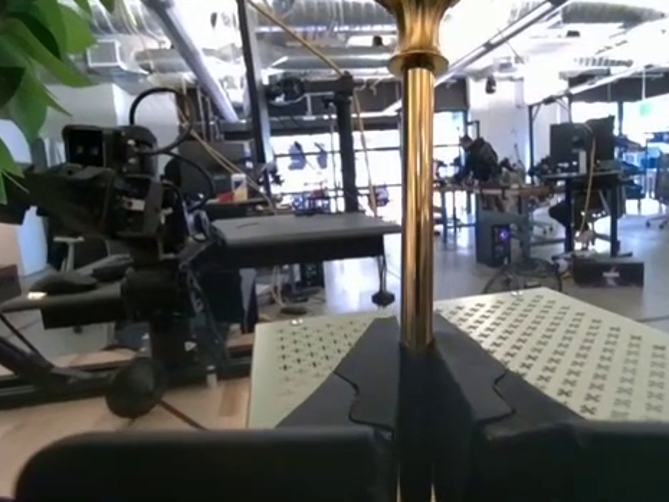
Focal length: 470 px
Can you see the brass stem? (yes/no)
yes

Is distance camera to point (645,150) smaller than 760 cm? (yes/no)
yes

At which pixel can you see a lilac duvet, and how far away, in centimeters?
not in the image

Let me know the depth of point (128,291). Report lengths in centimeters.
58

